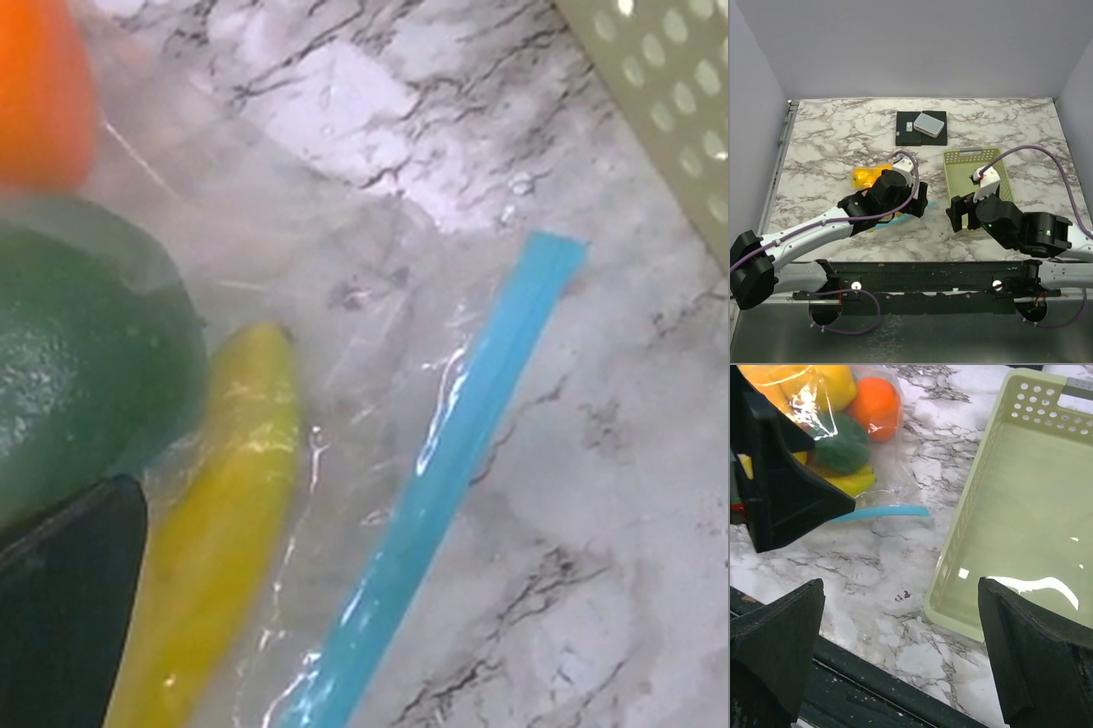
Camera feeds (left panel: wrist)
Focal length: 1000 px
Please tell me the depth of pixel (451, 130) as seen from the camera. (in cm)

about 28.7 centimeters

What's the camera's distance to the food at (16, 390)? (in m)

about 0.176 meters

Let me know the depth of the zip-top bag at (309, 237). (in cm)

about 28.0 centimeters

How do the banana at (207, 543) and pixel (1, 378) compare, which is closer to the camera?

pixel (1, 378)

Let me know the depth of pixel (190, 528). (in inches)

about 8.1 inches

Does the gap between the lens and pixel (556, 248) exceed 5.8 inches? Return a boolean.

true

